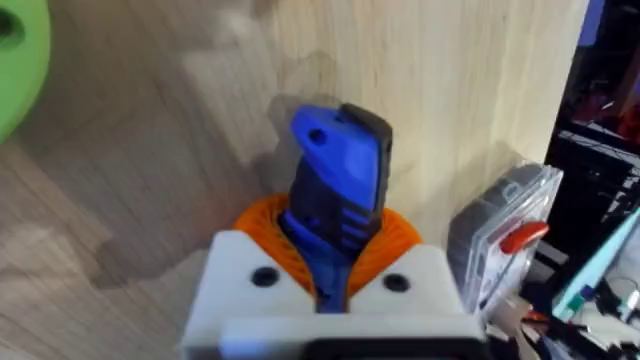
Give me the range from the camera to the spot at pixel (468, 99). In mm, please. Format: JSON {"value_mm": 266}
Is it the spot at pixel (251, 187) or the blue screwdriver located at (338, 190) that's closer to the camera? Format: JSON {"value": "blue screwdriver located at (338, 190)"}
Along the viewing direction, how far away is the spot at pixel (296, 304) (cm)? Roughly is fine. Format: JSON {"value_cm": 11}
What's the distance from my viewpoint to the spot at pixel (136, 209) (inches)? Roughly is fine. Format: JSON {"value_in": 6}
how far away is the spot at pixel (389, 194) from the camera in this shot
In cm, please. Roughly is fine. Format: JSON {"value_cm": 26}
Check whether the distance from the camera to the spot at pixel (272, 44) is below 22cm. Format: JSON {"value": true}
